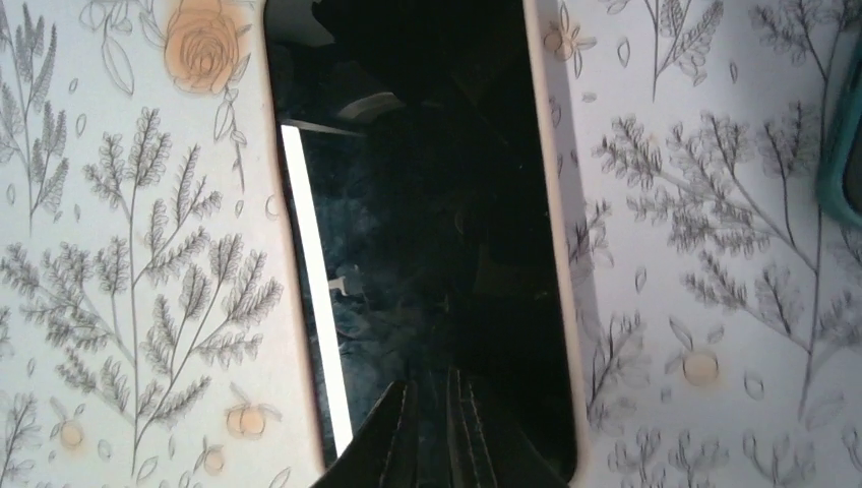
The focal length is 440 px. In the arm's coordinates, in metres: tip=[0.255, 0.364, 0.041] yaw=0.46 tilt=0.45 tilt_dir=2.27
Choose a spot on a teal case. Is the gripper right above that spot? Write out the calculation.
Teal case: at (839, 172)
Where the gripper would land: (454, 367)
Error right in the picture ~ 0.093 m
Error up in the picture ~ 0.050 m
Picture right, in the arm's axes = (cos(yaw), sin(yaw)) = (cos(0.46), sin(0.46)) = (0.896, 0.444)
Picture up, in the arm's axes = (-sin(yaw), cos(yaw)) = (-0.444, 0.896)
Move = error right * picture right + error up * picture up = 0.093 * (0.896, 0.444) + 0.050 * (-0.444, 0.896) = (0.061, 0.086) m
New position = tip + move = (0.255, 0.364) + (0.061, 0.086) = (0.316, 0.450) m
Distance to move = sqrt(0.061**2 + 0.086**2) = 0.105 m
Lined up (within 0.02 m)? 0.105 >= 0.02, so no
